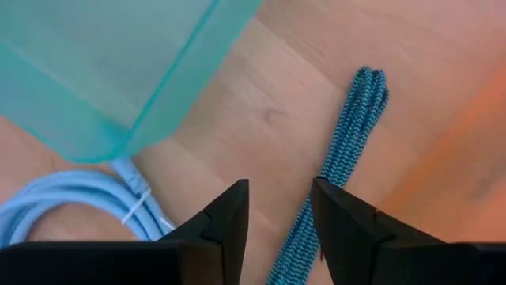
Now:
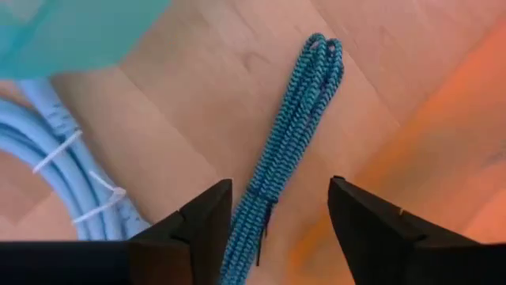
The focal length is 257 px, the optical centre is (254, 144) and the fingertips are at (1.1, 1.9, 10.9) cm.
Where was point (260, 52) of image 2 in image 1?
[277, 108]
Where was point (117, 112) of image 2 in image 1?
[174, 171]
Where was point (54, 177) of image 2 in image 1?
[135, 225]
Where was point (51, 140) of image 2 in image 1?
[132, 198]
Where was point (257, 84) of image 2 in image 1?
[279, 134]
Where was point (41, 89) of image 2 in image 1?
[123, 162]
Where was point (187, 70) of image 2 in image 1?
[222, 131]
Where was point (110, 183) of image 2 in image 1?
[173, 225]
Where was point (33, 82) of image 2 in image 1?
[120, 159]
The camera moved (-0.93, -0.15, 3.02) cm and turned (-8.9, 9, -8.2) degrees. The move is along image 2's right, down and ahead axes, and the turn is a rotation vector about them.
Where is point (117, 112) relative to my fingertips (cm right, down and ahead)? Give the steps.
Match in image 1: (174, 171)
Lens distortion: small, but the parallax is too slight for a reliable depth
Depth by eye ~ 12.7 cm
Right of the camera = (x - centre x) * depth / focal length = (117 - 254) * 12.7 / 257 = -6.8 cm
Down from the camera = (y - centre y) * depth / focal length = (112 - 144) * 12.7 / 257 = -1.6 cm
Offset = (right, down, depth) - fingertips = (-6.8, -1.6, 12.7) - (1.1, 1.9, 10.9) = (-7.9, -3.5, 1.8) cm
Between the fingers? no
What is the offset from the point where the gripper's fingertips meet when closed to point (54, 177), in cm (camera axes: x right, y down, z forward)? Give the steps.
Match in image 1: (135, 225)
Lens distortion: small
With the camera's turn undone = (135, 225) rotated by (8.9, -9, 8.2) degrees = (78, 167)
Shift in x = 78 - 54 = 24 px
Pixels from centre = 78 - 254 = -176 px
Depth = (focal length * move right - pixels from centre * move ahead) / shift = (257 * (-0.93) - (-176) * 3.02) / 24 = (-239.01 - (-531.52)) / 24 = 292.51 / 24 = 12.2 cm
Right of the camera = (x - centre x) * depth / focal length = (54 - 254) * 12.2 / 257 = -9.5 cm
Down from the camera = (y - centre y) * depth / focal length = (177 - 144) * 12.2 / 257 = 1.6 cm
Offset = (right, down, depth) - fingertips = (-9.5, 1.6, 12.2) - (1.1, 1.9, 10.9) = (-10.6, -0.3, 1.3) cm
Between the fingers? no
